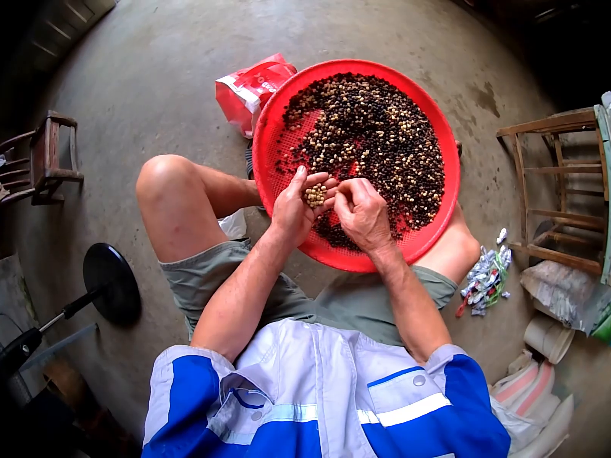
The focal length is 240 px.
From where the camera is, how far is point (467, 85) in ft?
2.32

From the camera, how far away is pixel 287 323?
1.003 feet

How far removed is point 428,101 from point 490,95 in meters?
0.72

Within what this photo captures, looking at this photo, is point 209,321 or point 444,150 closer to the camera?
point 209,321

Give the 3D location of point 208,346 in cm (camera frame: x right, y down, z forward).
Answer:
(-14.4, 16.8, 28.9)

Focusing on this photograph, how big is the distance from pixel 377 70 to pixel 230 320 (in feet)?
1.86

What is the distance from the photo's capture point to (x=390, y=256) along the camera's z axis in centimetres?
33.6

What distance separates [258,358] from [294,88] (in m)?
0.50

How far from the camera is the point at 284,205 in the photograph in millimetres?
361

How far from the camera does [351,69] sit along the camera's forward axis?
42.4 cm

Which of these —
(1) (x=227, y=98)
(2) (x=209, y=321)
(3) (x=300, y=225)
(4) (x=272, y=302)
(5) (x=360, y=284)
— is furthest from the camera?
(1) (x=227, y=98)

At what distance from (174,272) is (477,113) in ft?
3.87

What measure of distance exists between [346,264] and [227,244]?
22.1 centimetres

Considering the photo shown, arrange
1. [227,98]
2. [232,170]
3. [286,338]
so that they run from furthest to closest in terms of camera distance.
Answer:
[232,170]
[227,98]
[286,338]

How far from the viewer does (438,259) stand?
43.3 cm

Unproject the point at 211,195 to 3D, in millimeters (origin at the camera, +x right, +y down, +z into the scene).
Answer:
(-165, -59, 387)

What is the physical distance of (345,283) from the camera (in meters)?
0.52

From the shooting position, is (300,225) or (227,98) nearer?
(300,225)

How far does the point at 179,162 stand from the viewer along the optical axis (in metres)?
0.30

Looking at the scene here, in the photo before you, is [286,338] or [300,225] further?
[300,225]

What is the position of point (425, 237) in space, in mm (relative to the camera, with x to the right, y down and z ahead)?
(267, 19, 477)

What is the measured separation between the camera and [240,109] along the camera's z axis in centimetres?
62.4

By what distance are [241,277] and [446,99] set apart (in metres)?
0.96
